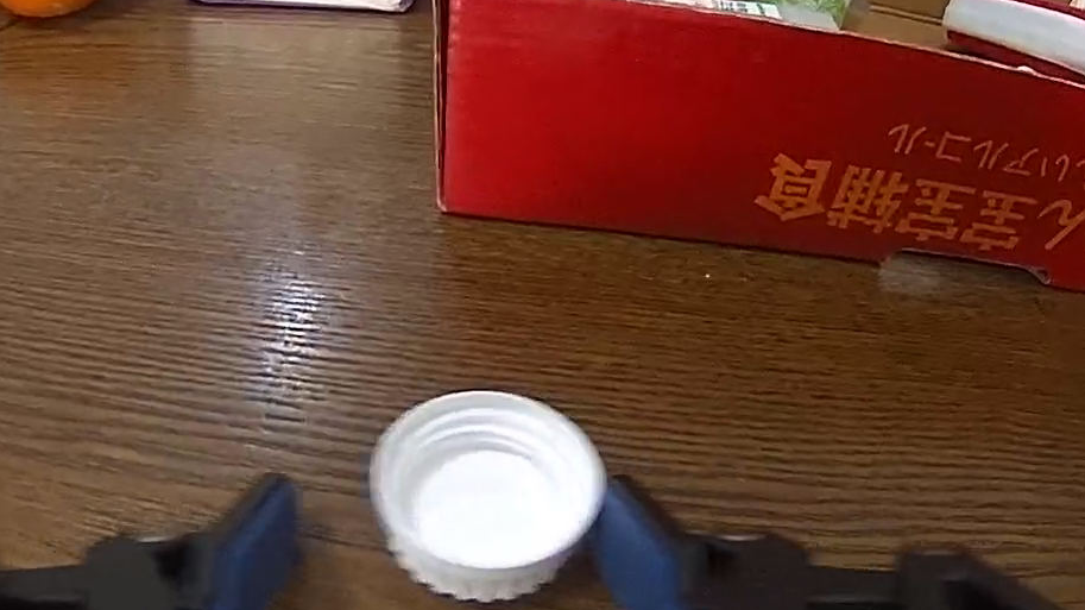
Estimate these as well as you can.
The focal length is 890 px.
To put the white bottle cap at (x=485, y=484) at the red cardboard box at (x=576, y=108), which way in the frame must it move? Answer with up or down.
Up

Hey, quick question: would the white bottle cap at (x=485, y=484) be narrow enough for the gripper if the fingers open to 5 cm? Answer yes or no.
Yes

